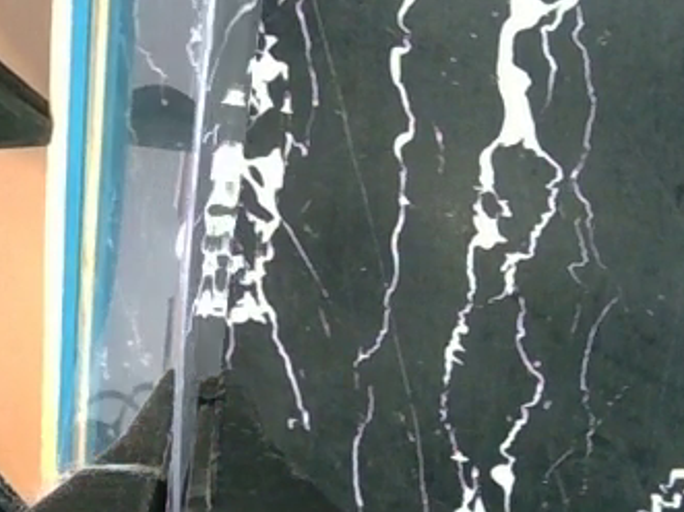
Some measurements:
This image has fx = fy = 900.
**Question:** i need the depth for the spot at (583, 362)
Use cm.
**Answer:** 23.1 cm

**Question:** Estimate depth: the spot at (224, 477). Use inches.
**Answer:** 3.7 in

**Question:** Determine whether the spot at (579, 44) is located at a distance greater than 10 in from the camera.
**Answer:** no

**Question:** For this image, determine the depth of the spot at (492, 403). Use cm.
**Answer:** 25.3 cm

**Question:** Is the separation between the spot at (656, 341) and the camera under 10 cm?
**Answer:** no

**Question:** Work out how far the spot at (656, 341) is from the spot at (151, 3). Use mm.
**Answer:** 215 mm

